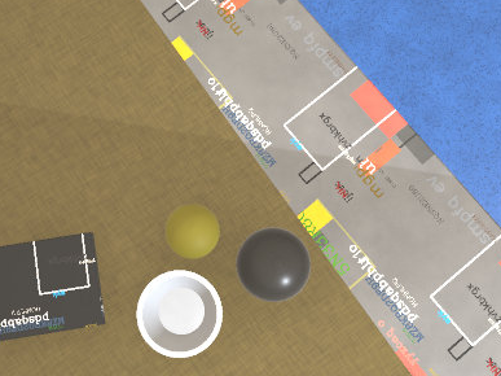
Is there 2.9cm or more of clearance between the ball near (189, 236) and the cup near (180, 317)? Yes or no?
no
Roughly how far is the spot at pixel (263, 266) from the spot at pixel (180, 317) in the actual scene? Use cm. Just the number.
8.8
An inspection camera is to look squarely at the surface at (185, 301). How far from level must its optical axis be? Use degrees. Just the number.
90
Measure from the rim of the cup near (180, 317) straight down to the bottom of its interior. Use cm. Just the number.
6.2
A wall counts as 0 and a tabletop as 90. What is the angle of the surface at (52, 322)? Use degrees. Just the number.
90
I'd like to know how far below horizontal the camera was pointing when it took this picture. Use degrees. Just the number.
79
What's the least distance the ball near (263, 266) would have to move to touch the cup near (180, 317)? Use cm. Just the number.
2.4
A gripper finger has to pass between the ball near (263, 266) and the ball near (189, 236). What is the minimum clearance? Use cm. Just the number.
1.8
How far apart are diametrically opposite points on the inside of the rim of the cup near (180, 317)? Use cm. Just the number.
5.2
